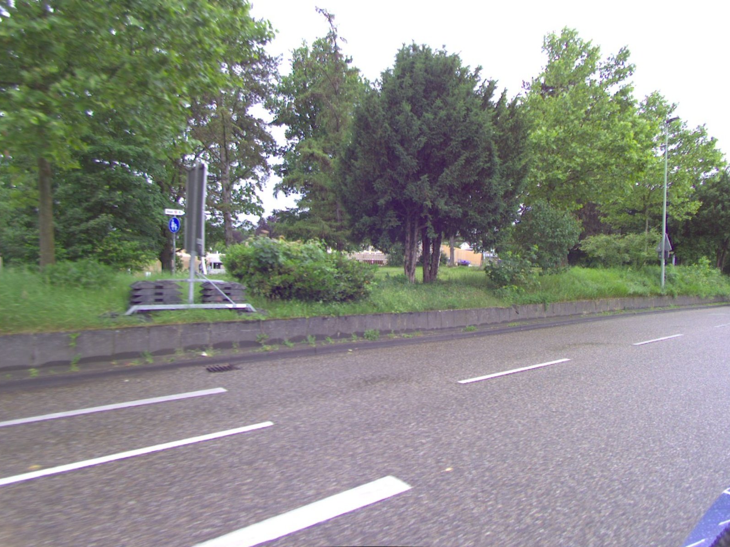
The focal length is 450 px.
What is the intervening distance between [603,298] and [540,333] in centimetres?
690

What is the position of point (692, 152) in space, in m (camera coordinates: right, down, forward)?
(17.86, -6.35, 24.26)

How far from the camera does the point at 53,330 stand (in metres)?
6.82

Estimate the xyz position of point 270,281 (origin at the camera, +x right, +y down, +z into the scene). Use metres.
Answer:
(-2.00, 0.17, 9.61)

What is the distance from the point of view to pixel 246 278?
10.3 metres

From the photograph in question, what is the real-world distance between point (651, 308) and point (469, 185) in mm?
11721

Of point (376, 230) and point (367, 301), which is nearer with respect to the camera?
point (367, 301)

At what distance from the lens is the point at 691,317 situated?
1650 cm

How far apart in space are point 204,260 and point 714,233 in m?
36.7

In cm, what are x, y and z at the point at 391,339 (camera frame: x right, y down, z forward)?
(60, 143, 1015)

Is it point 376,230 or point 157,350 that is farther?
point 376,230

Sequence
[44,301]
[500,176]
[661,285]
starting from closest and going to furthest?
[44,301] → [500,176] → [661,285]

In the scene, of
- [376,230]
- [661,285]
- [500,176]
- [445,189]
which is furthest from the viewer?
[661,285]

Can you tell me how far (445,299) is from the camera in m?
12.7

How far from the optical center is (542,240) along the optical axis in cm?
1734

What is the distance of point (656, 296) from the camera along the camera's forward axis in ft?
66.3

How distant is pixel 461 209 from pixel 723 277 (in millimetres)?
24679

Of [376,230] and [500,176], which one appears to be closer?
[500,176]

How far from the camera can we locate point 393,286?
12.5 m

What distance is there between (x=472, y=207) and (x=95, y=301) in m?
9.56

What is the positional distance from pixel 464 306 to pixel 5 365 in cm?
989

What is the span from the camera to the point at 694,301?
2318cm

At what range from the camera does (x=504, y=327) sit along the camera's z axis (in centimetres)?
1273
